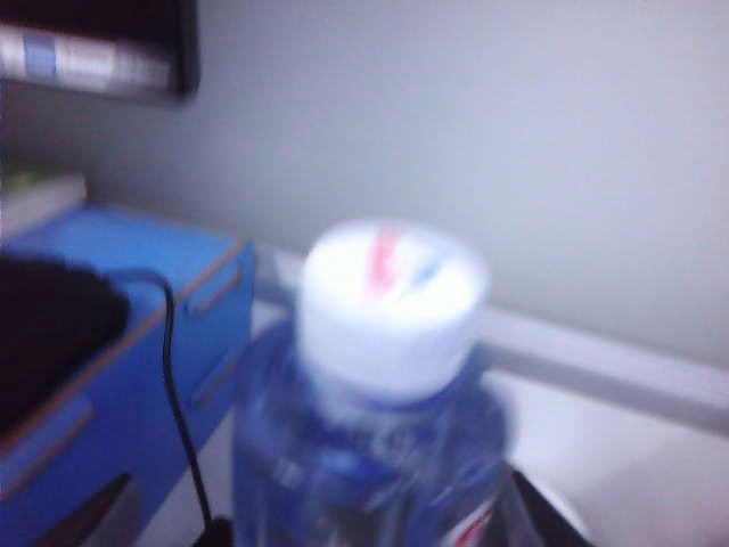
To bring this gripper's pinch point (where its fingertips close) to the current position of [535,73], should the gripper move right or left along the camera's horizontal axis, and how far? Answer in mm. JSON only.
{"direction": "right", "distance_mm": 86}

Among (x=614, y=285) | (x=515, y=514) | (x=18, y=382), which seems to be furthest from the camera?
(x=614, y=285)

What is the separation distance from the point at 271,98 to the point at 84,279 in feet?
0.43

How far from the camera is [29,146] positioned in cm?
34.3

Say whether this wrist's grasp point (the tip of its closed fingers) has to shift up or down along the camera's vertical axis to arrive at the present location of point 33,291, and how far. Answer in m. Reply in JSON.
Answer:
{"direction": "up", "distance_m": 0.029}

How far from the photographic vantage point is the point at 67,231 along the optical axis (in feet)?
0.95

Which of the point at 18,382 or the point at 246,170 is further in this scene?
the point at 246,170

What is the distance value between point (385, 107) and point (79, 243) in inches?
6.99

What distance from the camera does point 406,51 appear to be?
0.827ft

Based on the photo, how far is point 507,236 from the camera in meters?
0.29

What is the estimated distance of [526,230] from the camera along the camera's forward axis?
28.1cm

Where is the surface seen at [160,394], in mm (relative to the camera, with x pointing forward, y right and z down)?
(245, -100, 58)

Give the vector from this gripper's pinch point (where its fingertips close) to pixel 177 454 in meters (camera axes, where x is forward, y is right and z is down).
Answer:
(0.169, -0.090, 0.055)

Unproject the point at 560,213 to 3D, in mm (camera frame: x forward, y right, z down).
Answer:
(272, 99, -30)

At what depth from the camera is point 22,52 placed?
0.669 feet

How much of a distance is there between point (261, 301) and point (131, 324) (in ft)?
0.35

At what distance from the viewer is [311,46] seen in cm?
26.3

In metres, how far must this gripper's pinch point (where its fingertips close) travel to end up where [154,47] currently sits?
0.18

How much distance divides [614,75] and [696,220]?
8.3 centimetres

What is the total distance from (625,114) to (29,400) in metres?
0.27

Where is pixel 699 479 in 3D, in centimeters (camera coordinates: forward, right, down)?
(28.5, 18.1, 11.4)

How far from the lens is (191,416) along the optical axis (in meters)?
0.27

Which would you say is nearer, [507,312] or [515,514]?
[515,514]

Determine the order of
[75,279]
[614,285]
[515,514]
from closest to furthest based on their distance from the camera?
[515,514] → [75,279] → [614,285]

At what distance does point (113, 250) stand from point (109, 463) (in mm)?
112

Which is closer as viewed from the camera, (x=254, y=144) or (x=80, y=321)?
(x=80, y=321)

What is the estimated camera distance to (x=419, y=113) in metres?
0.27
